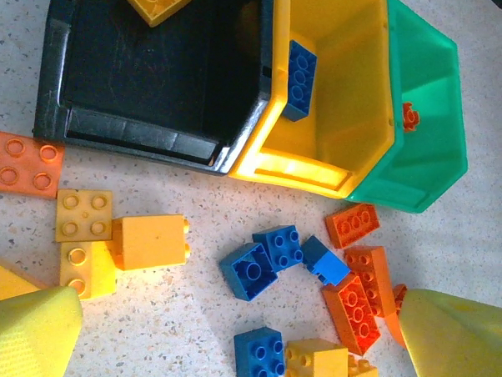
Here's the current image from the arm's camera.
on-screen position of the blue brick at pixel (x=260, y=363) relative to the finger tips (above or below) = below
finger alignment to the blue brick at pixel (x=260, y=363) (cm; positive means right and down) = (2, 15)
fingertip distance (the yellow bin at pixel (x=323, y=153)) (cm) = 24
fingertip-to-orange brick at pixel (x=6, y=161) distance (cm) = 15
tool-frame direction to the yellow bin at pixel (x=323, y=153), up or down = down
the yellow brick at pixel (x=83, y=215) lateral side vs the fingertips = left
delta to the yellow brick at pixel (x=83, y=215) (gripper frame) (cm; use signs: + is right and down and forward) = (-10, 3, 10)
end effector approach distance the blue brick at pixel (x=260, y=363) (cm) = 8
